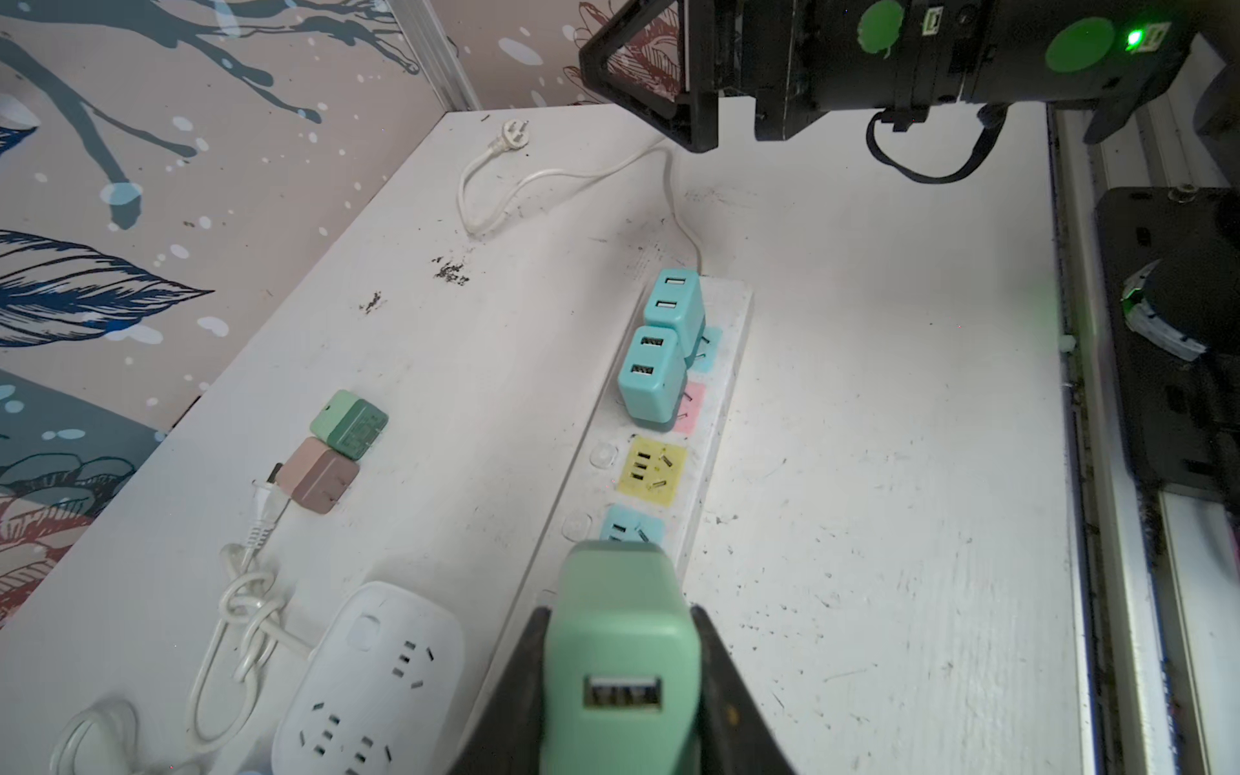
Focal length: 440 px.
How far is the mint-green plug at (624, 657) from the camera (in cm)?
7.0
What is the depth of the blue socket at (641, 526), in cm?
24.5
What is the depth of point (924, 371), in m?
0.271
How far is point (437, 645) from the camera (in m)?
0.235
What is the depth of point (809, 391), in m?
0.285
